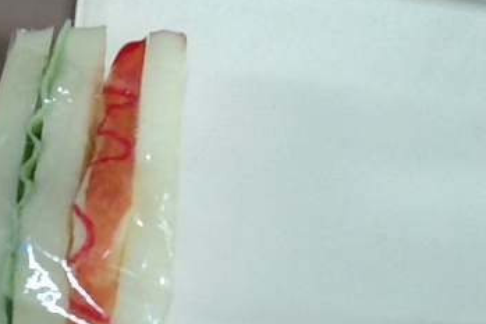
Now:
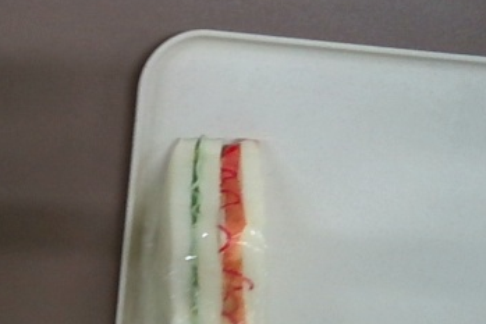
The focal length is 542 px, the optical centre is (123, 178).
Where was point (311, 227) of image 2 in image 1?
[261, 169]
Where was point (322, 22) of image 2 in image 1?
out of view
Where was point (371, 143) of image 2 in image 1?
[330, 80]
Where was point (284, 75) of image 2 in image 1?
out of view
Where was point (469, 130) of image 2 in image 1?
[436, 71]
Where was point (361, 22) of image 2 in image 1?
out of view
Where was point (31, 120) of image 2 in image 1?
out of view
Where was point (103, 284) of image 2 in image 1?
hidden
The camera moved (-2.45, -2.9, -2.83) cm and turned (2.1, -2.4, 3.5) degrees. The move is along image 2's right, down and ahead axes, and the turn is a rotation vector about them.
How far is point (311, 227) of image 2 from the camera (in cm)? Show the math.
In image 1: (261, 169)
Lens distortion: small
With the camera's turn undone = (261, 169) rotated by (-2.1, 2.4, -3.5) degrees = (285, 180)
Shift in y = 180 − 227 = -47 px
Pixels from centre = 180 − 178 = 2 px
Depth = (focal length × move down − pixels from centre × move ahead) ÷ shift = (542 × (-2.9) − 2 × (-2.83)) ÷ (-47) = (-1571.8 − (-5.66)) ÷ (-47) = -1566.14 ÷ (-47) = 33.3 cm
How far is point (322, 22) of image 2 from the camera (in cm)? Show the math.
In image 1: out of view, so can't triangulate
Depth ≈ 29.8 cm
